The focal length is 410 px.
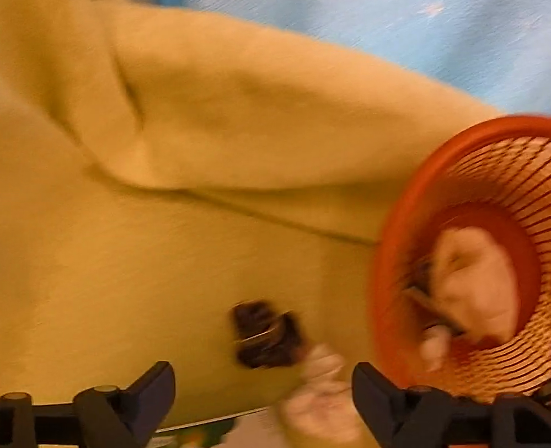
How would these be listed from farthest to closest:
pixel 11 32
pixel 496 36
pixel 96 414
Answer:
pixel 496 36 → pixel 11 32 → pixel 96 414

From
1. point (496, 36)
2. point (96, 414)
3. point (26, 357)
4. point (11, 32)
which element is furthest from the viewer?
point (496, 36)

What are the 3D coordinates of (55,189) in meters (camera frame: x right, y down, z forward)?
(-0.168, -0.030, 0.285)

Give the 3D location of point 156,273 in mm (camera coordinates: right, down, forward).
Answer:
(-105, 42, 353)

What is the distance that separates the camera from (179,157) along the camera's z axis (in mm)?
340

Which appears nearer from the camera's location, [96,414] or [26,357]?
[96,414]

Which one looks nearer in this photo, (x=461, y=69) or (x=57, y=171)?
(x=57, y=171)

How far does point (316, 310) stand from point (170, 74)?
0.770 ft

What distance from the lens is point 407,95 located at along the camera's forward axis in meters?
0.289

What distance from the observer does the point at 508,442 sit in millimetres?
66

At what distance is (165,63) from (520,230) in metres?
0.360

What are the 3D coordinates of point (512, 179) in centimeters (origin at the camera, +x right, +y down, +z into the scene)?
(20.4, -4.3, 31.4)

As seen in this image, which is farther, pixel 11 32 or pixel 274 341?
pixel 274 341

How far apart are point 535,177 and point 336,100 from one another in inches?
7.00

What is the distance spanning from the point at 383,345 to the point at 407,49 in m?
0.307

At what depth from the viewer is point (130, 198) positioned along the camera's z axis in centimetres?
37.4

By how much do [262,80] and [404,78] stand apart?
0.107 m

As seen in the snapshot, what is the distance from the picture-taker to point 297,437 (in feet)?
0.971

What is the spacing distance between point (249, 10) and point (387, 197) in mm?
220

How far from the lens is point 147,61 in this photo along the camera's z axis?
27.1 cm

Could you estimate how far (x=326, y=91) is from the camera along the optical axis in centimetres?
28.3

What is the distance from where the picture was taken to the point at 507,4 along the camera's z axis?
0.309 meters

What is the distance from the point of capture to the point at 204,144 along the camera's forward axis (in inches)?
12.91
